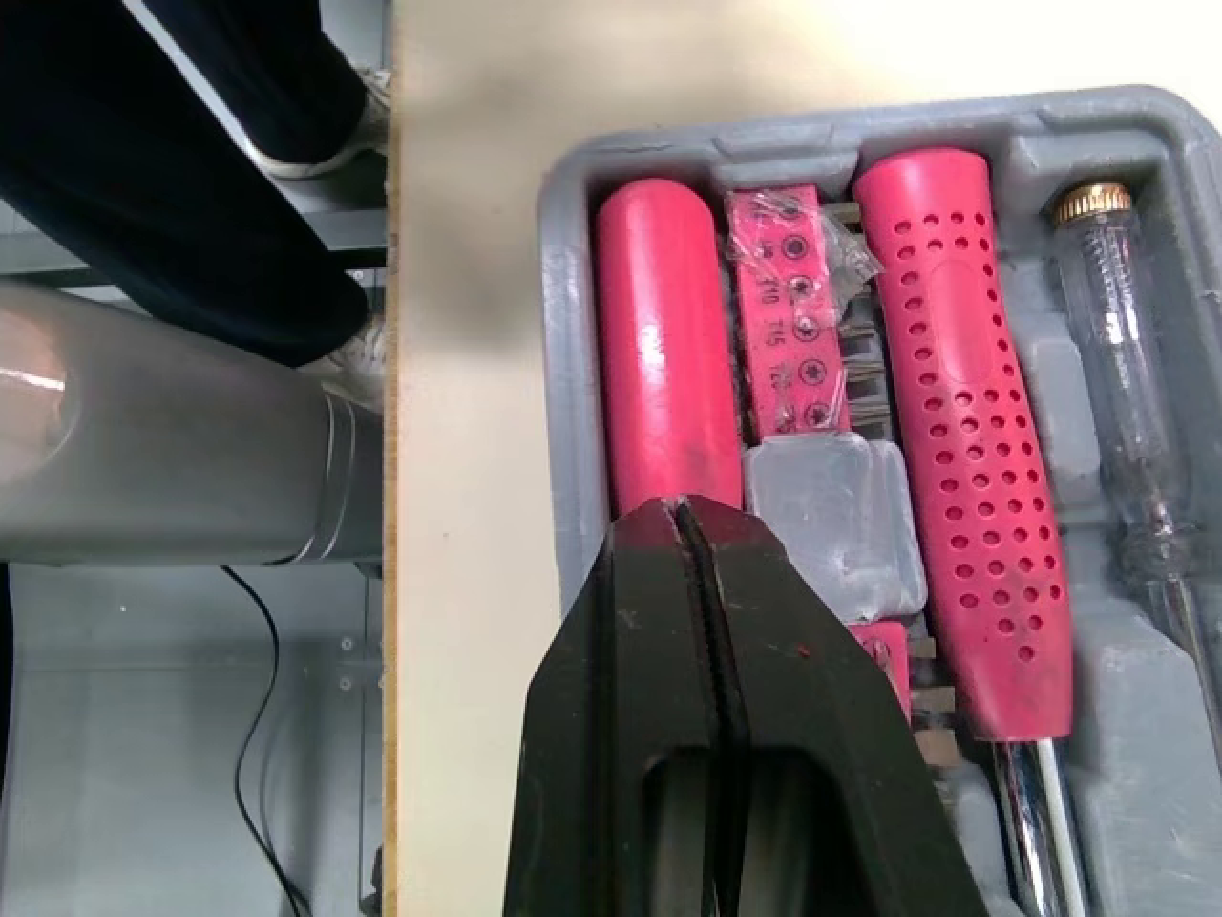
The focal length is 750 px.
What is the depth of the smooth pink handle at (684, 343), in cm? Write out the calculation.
True span: about 2.2 cm
Opposite edges: (603, 349), (729, 341)
Span in pixels = sqrt((729 - 603)^2 + (349 - 341)^2) = 126 px
Depth = focal length * true span / span in pixels = 750 * 2.2 / 126 = 13.1 cm
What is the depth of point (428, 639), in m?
0.144
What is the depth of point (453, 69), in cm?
16.9
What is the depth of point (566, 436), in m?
0.129
